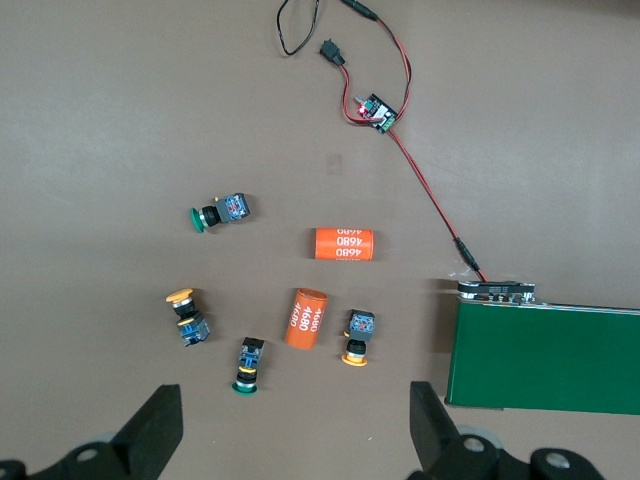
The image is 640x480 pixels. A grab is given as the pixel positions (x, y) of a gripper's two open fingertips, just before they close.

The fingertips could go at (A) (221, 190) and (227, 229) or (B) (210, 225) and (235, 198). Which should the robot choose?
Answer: A

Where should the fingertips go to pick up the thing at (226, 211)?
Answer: [[216, 193], [228, 229]]

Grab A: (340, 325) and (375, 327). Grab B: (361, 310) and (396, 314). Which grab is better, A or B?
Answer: A

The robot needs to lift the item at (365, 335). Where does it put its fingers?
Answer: [[338, 330], [374, 337]]

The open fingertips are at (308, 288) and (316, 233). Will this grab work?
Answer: No

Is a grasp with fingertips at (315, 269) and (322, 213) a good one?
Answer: Yes

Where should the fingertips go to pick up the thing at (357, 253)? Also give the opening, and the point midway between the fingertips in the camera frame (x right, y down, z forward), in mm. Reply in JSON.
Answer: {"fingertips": [[342, 263], [343, 221]], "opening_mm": 63, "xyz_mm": [29, -3, 571]}

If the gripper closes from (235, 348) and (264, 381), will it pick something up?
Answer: Yes

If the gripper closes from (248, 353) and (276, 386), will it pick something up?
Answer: No

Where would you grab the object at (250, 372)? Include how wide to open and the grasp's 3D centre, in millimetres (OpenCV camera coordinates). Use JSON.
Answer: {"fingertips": [[234, 361], [265, 366]], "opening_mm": 48, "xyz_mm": [-112, 183, 592]}

